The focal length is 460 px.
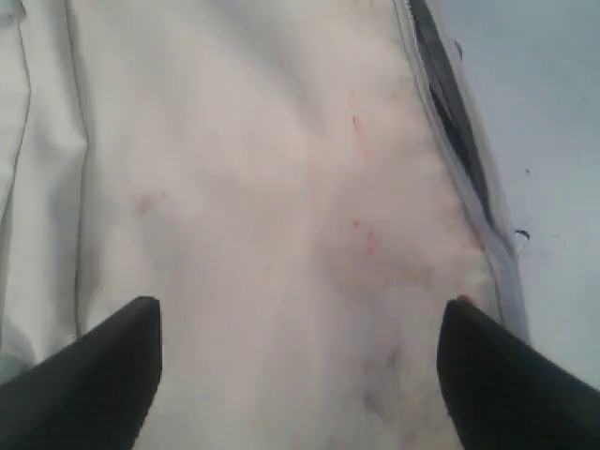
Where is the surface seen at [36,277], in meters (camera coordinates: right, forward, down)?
(-0.131, 0.232, 0.036)

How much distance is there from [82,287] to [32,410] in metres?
0.18

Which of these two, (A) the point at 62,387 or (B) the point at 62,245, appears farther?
(B) the point at 62,245

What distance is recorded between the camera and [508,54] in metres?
0.48

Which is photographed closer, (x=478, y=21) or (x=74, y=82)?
(x=74, y=82)

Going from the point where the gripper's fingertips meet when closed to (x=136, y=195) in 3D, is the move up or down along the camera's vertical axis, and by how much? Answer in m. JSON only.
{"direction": "up", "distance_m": 0.037}

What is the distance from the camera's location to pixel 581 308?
382mm

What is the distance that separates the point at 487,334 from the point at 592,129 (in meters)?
0.45

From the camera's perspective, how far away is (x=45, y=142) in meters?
0.26

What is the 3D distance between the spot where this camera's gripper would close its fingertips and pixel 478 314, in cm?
4.3

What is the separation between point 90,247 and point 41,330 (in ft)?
0.16

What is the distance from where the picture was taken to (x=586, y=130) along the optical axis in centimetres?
46.6

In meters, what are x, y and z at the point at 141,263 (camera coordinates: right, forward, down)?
(-0.088, 0.260, 0.033)

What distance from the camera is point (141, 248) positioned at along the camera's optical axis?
10.28 inches

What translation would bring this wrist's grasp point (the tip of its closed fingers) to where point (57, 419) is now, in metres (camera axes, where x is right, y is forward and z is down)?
(-0.044, -0.038, 0.006)

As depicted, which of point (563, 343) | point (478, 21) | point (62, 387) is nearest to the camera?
point (62, 387)

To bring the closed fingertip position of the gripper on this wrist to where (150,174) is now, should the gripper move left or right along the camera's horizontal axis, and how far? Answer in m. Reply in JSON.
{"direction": "left", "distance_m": 0.090}

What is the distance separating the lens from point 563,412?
0.08m

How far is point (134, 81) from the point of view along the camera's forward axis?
0.29 metres

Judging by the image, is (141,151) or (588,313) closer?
(141,151)

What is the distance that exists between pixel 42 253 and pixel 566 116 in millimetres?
474

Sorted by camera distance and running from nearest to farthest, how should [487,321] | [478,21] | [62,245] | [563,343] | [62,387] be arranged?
[62,387]
[487,321]
[62,245]
[563,343]
[478,21]

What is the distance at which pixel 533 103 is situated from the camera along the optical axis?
0.46 metres

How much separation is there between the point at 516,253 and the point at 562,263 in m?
0.04

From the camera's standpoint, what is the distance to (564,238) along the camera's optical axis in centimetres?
40.7

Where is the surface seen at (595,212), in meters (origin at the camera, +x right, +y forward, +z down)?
(0.272, 0.427, 0.007)

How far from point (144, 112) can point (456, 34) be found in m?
0.34
